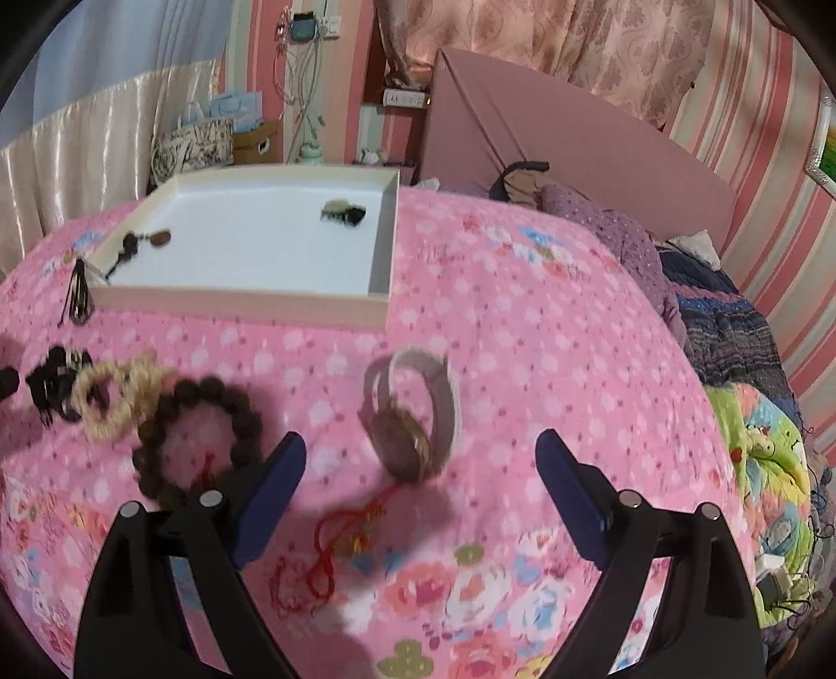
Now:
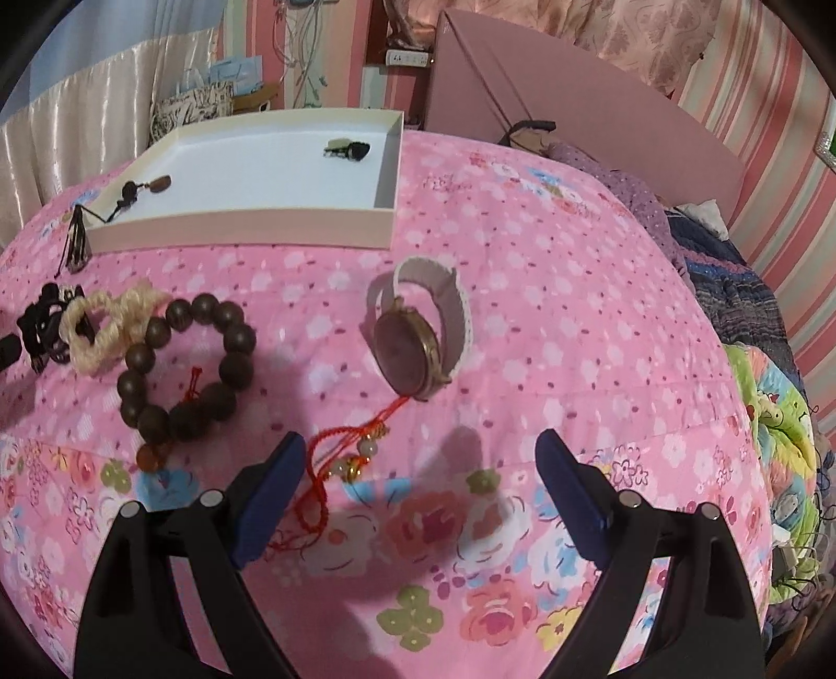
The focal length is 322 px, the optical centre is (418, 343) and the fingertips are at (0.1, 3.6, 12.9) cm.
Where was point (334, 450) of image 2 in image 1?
[337, 530]
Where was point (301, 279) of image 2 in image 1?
[301, 362]
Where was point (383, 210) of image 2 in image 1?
[377, 298]
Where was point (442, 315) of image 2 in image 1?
[434, 401]
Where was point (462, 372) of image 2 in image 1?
[452, 457]
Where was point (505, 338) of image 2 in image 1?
[492, 423]
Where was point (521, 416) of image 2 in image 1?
[504, 496]
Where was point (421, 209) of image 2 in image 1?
[415, 285]
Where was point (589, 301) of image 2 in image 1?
[574, 377]
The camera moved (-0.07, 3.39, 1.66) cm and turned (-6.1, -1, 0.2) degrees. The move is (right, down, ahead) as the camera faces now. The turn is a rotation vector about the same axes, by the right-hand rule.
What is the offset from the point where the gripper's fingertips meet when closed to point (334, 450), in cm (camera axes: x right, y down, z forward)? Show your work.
In image 1: (337, 530)
Lens distortion: too large to triangulate
Depth by eye ≈ 14.7 cm
Right of the camera ≈ -4.1 cm
Down from the camera ≈ 5.2 cm
From the fingertips = (right, down, depth) - fingertips = (-4.1, 5.2, 14.7) - (0.1, 3.6, 12.9) = (-4.2, 1.6, 1.8) cm
Would closing now pinch that exact spot? no
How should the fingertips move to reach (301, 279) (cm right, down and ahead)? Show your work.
In image 1: (301, 362)
Lens distortion: too large to triangulate
Depth by eye ≈ 20.5 cm
Right of the camera ≈ -7.9 cm
Down from the camera ≈ -4.3 cm
From the fingertips = (right, down, depth) - fingertips = (-7.9, -4.3, 20.5) - (0.1, 3.6, 12.9) = (-8.0, -7.9, 7.6) cm
Would closing now pinch that exact spot? no
